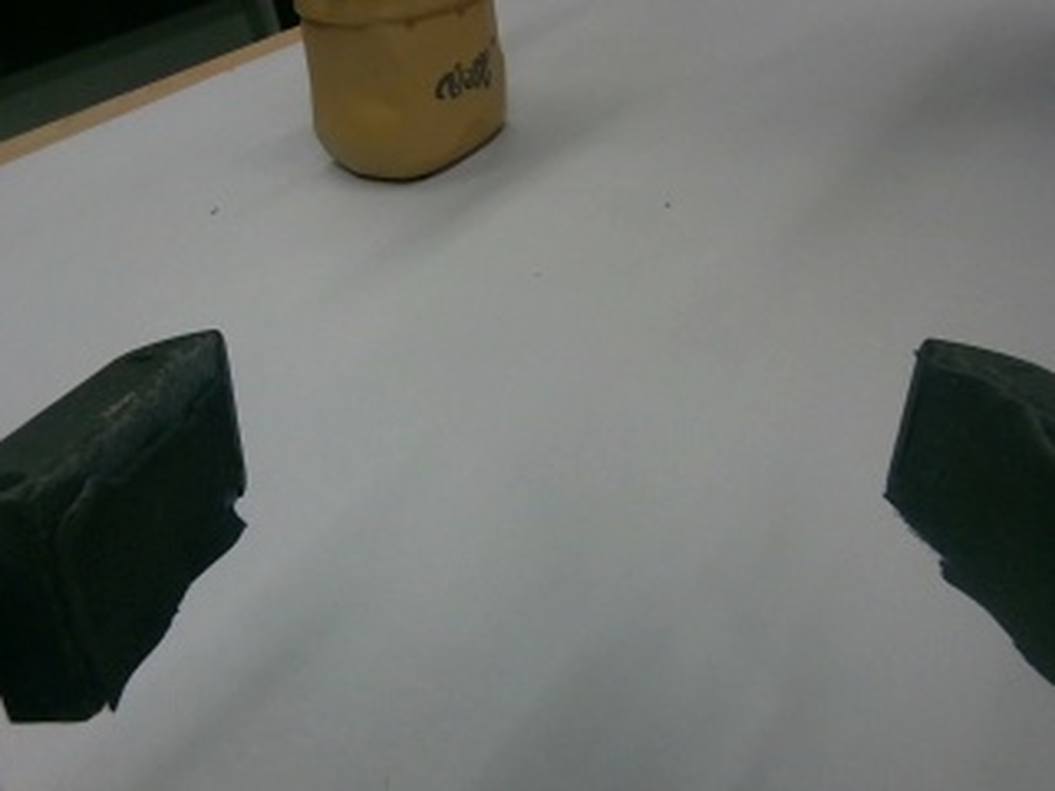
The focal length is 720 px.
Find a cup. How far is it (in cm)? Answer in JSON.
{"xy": [403, 80], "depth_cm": 26.4}
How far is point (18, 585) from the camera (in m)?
0.063
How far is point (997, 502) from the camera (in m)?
0.075
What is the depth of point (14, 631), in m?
0.065
